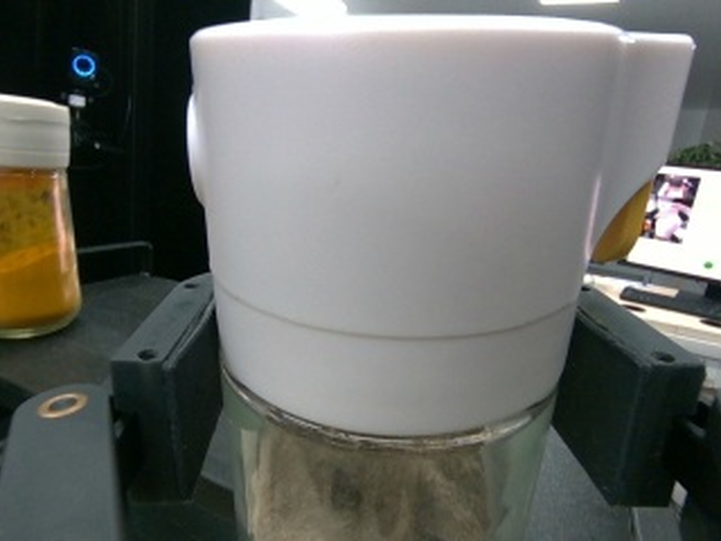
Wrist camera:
Q: Of the two, the surface at (713, 339) and the orange jar at pixel (14, 215), which is closest to the camera? Return JSON.
A: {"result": "orange jar at pixel (14, 215)"}
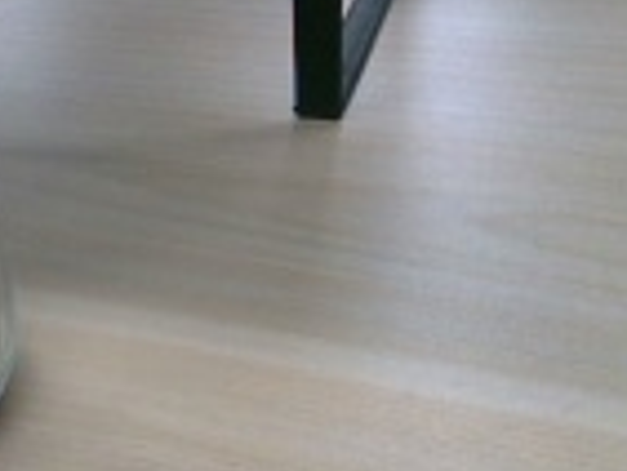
Q: Of the two, the surface at (424, 259) and the surface at (371, 95), which is closest to the camera? Return JSON.
A: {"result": "surface at (424, 259)"}
